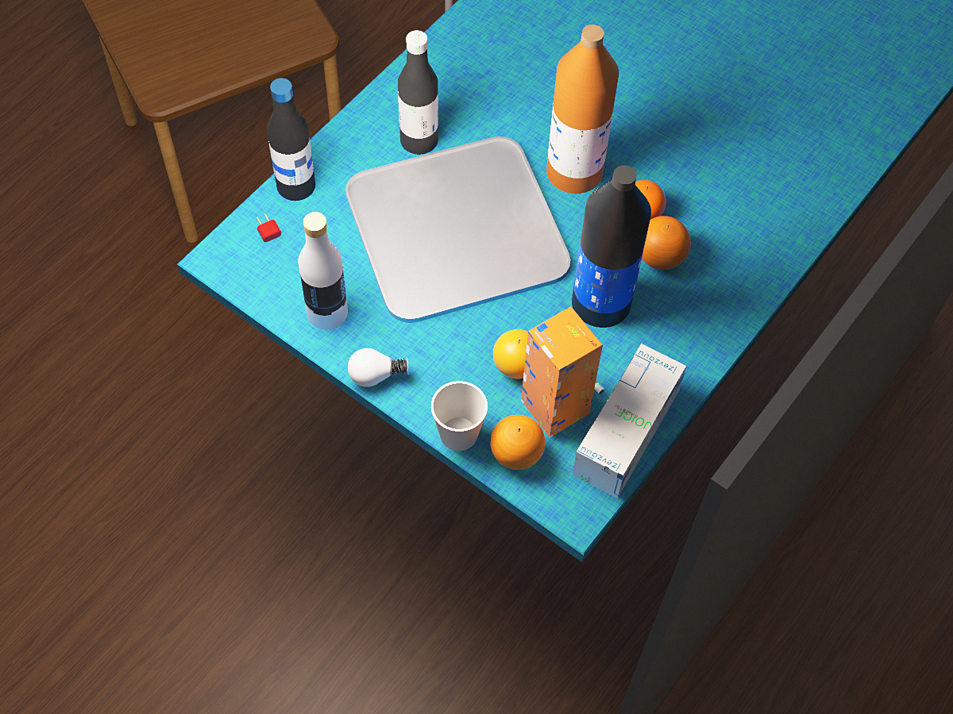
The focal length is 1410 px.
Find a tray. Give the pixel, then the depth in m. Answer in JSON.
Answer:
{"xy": [456, 228], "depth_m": 2.135}

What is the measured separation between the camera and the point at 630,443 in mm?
1882

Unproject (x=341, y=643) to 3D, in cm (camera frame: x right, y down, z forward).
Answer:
(-26.6, 56.4, 277.1)

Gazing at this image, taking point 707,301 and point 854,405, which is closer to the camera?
point 707,301

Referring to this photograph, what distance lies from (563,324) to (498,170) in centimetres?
44.3

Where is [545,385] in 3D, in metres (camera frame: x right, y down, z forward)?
(0.092, 0.037, 1.871)

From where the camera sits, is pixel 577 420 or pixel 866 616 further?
pixel 866 616

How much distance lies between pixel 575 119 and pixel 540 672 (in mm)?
1203

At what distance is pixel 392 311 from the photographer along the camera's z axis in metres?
2.05

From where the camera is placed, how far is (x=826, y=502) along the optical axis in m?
2.94

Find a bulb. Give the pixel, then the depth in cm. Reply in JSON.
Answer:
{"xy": [373, 367], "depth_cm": 196.1}

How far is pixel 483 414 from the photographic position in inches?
74.97

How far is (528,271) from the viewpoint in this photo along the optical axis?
2099 mm

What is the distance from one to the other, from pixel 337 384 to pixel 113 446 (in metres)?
1.11

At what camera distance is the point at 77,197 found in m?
3.28

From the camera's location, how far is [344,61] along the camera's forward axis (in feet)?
11.49

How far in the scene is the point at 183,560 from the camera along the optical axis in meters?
2.85

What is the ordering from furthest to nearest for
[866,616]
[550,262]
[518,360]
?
[866,616] → [550,262] → [518,360]

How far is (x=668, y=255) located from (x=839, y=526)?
109.9 cm
